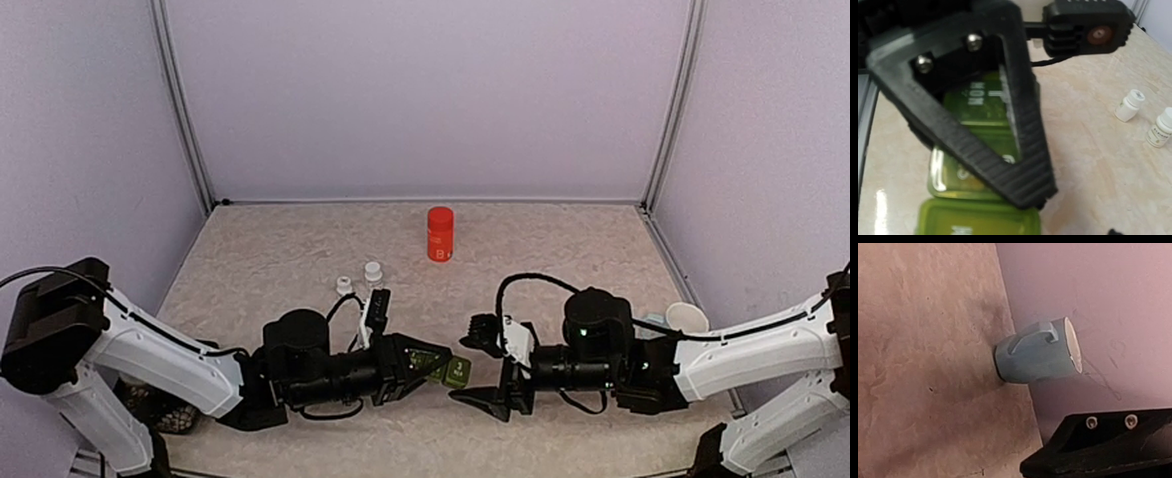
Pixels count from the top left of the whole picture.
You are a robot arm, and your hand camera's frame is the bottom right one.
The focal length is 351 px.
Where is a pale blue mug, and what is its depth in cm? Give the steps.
Position in the image: (1036, 353)
Edge pixels: (1031, 324), (1041, 380)
Span in pixels = sqrt((1041 - 1031)^2 + (380 - 324)^2) = 57 px
True span: about 7.9 cm
Depth = focal length * true span / span in pixels = 351 * 7.9 / 57 = 48.6 cm
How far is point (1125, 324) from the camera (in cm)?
64.6
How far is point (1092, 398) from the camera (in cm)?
68.6
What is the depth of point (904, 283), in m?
0.310
